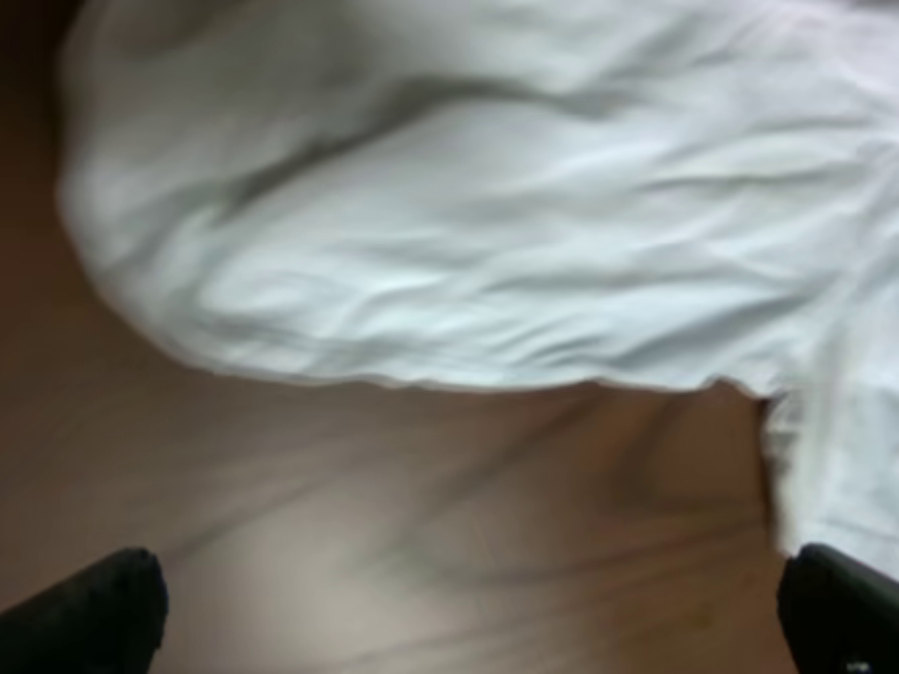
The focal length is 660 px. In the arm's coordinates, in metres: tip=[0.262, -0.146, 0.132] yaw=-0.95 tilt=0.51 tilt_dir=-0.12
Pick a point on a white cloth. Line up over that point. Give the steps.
White cloth: at (674, 188)
Going straight down, the gripper lands at: (328, 411)
Offset right in the image ≈ 0.138 m
Offset up in the image ≈ 0.085 m
Image right, in the arm's axes = (cos(yaw), sin(yaw)) = (cos(-0.95), sin(-0.95)) = (0.582, -0.813)
Image up, in the arm's axes = (-sin(yaw), cos(yaw)) = (0.813, 0.582)
Move = offset right · image right + offset up · image up = 0.138 · (0.582, -0.813) + 0.085 · (0.813, 0.582) = (0.149, -0.063) m
New position = tip + move = (0.262, -0.146) + (0.149, -0.063) = (0.411, -0.209) m
Distance to move = √(0.149² + (-0.063)²) = 0.162 m
Lined up before moving (within 0.02 m)? 0.162 ≥ 0.02, so no
